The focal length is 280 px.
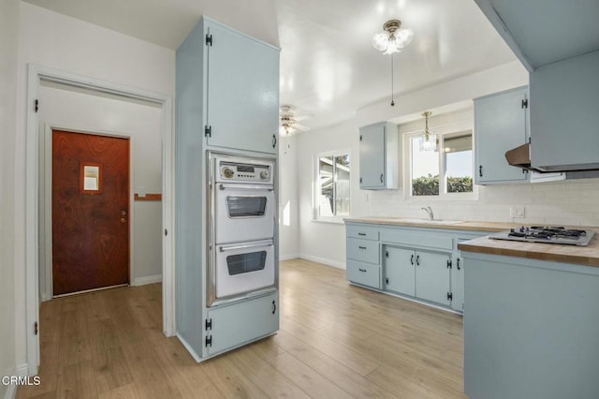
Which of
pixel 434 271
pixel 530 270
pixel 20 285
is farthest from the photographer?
pixel 434 271

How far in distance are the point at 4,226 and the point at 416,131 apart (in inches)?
169

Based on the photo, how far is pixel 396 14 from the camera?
2.15 meters

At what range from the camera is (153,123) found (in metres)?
4.18

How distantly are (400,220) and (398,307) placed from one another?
3.46 feet

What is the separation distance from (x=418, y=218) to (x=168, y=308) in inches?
127

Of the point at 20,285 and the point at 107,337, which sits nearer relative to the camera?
the point at 20,285

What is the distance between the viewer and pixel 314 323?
276 cm

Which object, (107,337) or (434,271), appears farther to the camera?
(434,271)

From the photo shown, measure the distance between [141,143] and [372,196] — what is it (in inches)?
142

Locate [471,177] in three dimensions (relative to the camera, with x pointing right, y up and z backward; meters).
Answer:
(2.14, 0.27, -3.47)

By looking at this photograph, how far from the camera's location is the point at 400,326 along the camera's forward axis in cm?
267

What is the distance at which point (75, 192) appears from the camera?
143 inches

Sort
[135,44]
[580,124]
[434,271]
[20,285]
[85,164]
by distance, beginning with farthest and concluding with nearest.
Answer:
[85,164] → [434,271] → [135,44] → [20,285] → [580,124]

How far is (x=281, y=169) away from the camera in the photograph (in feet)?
18.6

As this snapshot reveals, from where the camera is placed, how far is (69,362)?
2066 mm

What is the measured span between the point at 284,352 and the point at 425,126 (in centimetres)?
332

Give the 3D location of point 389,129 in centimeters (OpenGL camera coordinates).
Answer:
(128, 99, -396)

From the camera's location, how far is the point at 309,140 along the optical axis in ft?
18.7

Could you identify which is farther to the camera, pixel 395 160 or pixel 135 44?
pixel 395 160

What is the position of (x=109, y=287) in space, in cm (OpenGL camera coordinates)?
(-264, -121, -386)

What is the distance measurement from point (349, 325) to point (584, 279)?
1863mm

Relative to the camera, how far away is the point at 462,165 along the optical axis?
3.55 m
